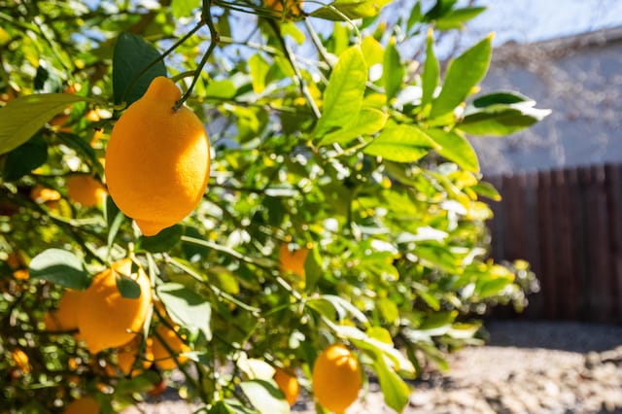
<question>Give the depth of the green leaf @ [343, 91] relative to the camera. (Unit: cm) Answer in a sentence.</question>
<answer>The depth of the green leaf @ [343, 91] is 75.6 centimeters.</answer>
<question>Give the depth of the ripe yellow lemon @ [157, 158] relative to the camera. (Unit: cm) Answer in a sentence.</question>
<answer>The depth of the ripe yellow lemon @ [157, 158] is 62.3 centimeters.</answer>
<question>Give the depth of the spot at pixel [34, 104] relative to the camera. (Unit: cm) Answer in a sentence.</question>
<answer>The depth of the spot at pixel [34, 104] is 65.8 centimeters.</answer>
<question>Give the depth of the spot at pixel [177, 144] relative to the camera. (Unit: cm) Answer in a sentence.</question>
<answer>The depth of the spot at pixel [177, 144] is 62.6 centimeters.</answer>
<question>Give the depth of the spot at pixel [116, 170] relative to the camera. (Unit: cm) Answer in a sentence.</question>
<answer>The depth of the spot at pixel [116, 170] is 62.8 centimeters.</answer>
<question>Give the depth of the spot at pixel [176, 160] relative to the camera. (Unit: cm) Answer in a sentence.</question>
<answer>The depth of the spot at pixel [176, 160] is 62.6 centimeters.</answer>
